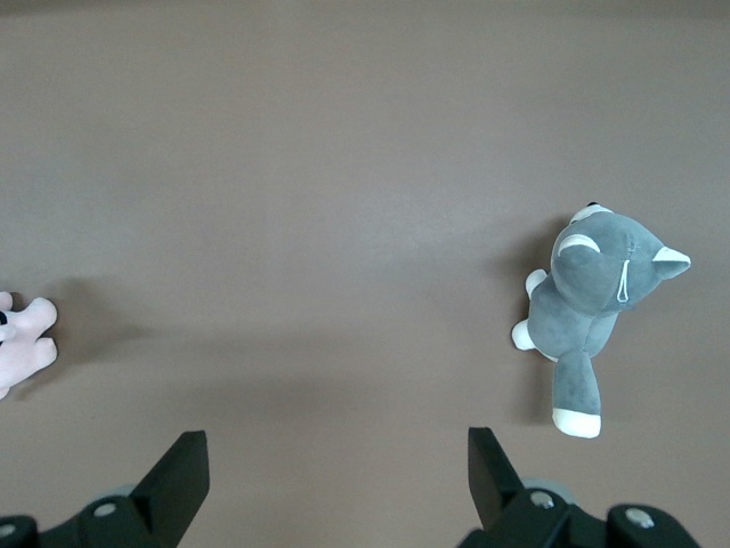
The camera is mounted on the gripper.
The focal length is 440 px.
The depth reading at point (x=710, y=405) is 622 mm.
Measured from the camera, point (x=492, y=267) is 615 mm away.
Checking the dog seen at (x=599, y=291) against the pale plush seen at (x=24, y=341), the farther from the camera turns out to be the pale plush.
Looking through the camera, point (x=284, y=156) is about 605 mm away.
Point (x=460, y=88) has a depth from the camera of 609 mm.
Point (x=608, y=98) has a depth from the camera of 613 mm.
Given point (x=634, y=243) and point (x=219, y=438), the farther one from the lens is point (x=219, y=438).
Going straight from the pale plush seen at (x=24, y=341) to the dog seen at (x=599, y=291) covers 694 mm.
